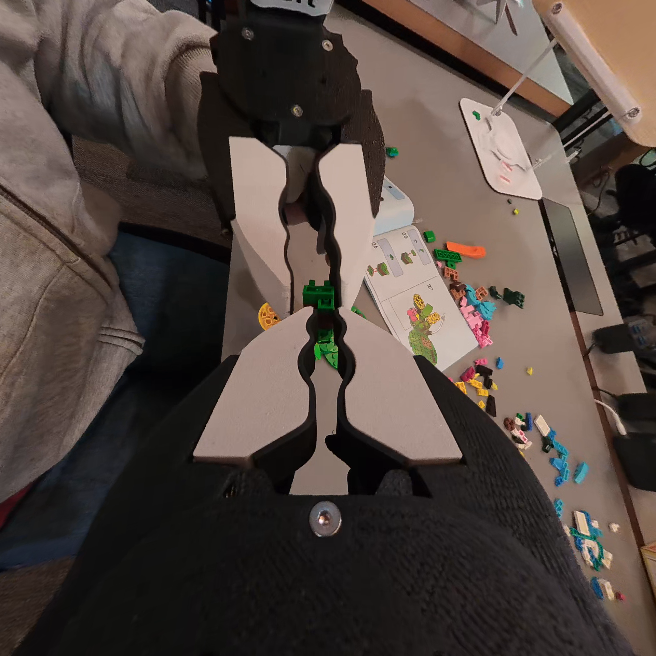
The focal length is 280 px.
Prompt: What is the depth value of the point at (x=421, y=243) (centimeters)? Number only.
Response: 39.4

Prompt: Using depth, how far is the point at (x=64, y=620) from the point at (x=21, y=426) (centimeters)? Number only.
Response: 21.2

Prompt: Please estimate how far the point at (x=421, y=243) lies from the point at (x=71, y=570). (Unit: centimeters) Number only.
Response: 42.3

Prompt: How far is the point at (x=370, y=67) from where the picture was taken (centimeters)? Number only.
Response: 47.5

Prompt: The point at (x=149, y=380) — depth (centimeters)? Number only.
Response: 37.3

